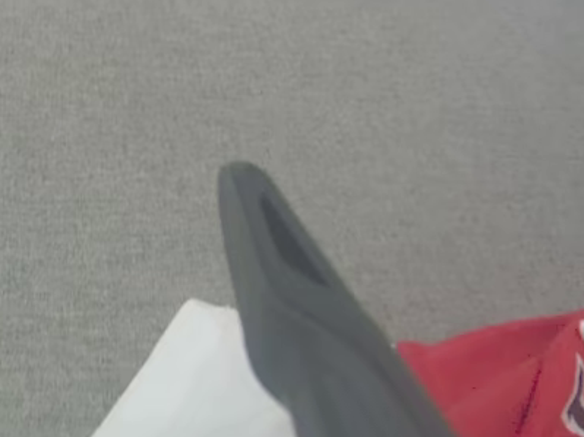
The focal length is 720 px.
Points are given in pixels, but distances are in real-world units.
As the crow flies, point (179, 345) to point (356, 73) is 6.9 inches.
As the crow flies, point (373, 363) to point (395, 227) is 8.6 inches.
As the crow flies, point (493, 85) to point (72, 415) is 10.1 inches.
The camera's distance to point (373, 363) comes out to 3.0 inches.
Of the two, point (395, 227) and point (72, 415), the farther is point (395, 227).
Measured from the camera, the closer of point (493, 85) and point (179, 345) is point (179, 345).
